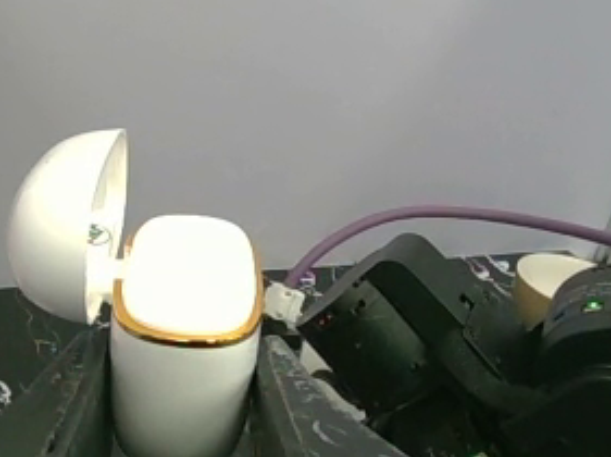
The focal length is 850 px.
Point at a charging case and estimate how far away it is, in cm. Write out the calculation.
Position in the image: (183, 288)
Edges: (58, 144), (240, 430)
Apparent size = sqrt((240 - 58)^2 + (430 - 144)^2) = 339 px
Actual size ≈ 5.1 cm
Distance = focal length * actual size / apparent size = 850 * 5.1 / 339 = 12.8 cm
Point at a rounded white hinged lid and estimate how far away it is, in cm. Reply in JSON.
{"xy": [68, 207], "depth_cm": 11.9}
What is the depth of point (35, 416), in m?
0.10
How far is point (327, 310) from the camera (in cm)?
36.7
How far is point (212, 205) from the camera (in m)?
0.83
